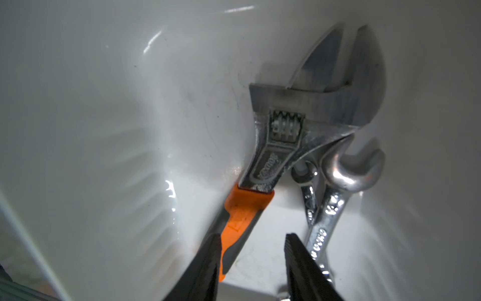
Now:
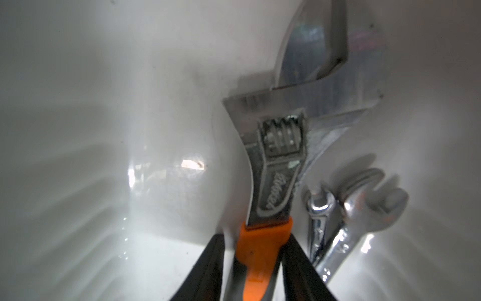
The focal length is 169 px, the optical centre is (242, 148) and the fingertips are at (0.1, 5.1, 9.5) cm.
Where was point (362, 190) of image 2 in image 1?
[339, 156]
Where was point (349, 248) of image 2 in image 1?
[340, 208]
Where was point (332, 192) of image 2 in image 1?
[313, 162]
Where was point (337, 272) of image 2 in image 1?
[334, 231]
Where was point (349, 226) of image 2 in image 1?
[334, 189]
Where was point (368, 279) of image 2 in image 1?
[365, 235]
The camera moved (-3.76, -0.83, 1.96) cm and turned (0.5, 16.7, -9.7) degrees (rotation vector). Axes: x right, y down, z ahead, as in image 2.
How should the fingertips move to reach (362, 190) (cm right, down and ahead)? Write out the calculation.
Same point in image 1: (339, 156)
Lens distortion: small
Corrected for the turn = (339, 156) rotated by (-0.5, -16.7, 9.7) degrees = (279, 167)
Disparity in x = 279 − 362 = -83 px
Pixels from centre = 279 − 242 = 37 px
Depth = (focal length × move right − pixels from centre × move ahead) / disparity = (169 × (-3.76) − 37 × 1.96) / (-83) = (-635.44 − 72.52) / (-83) = -707.96 / (-83) = 8.5 cm
Right of the camera = (x − centre x) × depth / focal length = (362 − 242) × 8.5 / 169 = 6.0 cm
Down from the camera = (y − centre y) × depth / focal length = (190 − 148) × 8.5 / 169 = 2.1 cm
From the fingertips = (right, down, depth) − fingertips = (6.0, 2.1, 8.5) − (0.1, 5.1, 9.5) = (5.9, -3.0, -1.0) cm
Would the fingertips close on that exact spot? no
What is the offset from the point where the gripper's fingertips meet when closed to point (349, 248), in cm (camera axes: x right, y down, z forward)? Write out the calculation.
Same point in image 1: (340, 208)
Lens distortion: small
Corrected for the turn = (340, 208) rotated by (-0.5, -16.7, 9.7) degrees = (273, 214)
Disparity in x = 273 − 349 = -76 px
Pixels from centre = 273 − 242 = 31 px
Depth = (focal length × move right − pixels from centre × move ahead) / disparity = (169 × (-3.76) − 31 × 1.96) / (-76) = (-635.44 − 60.76) / (-76) = -696.2 / (-76) = 9.2 cm
Right of the camera ≈ 5.8 cm
Down from the camera ≈ 5.1 cm
From the fingertips = (right, down, depth) − fingertips = (5.8, 5.1, 9.2) − (0.1, 5.1, 9.5) = (5.7, 0.0, -0.3) cm
Would the fingertips close on that exact spot? no
